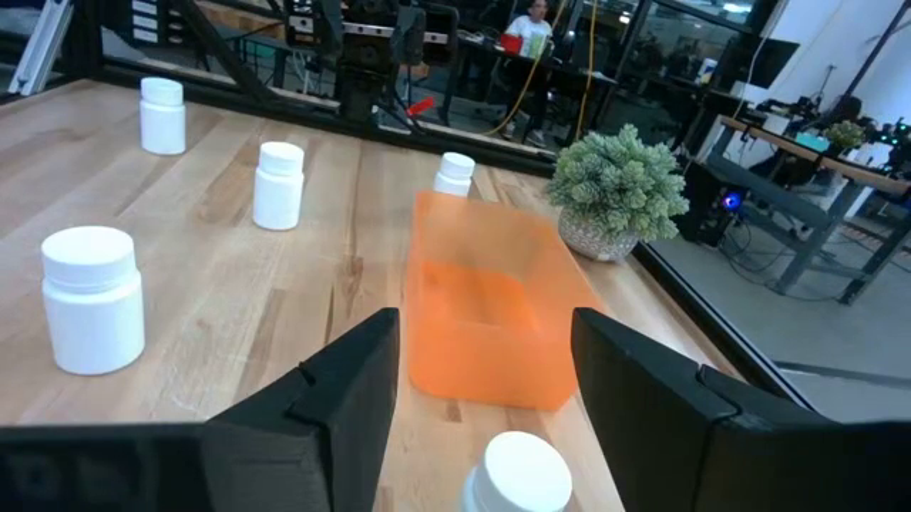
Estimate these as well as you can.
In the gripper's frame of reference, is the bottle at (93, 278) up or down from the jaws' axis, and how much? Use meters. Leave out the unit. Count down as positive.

0.034

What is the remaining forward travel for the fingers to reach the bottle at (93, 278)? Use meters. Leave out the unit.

0.110

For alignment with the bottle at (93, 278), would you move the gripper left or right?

left

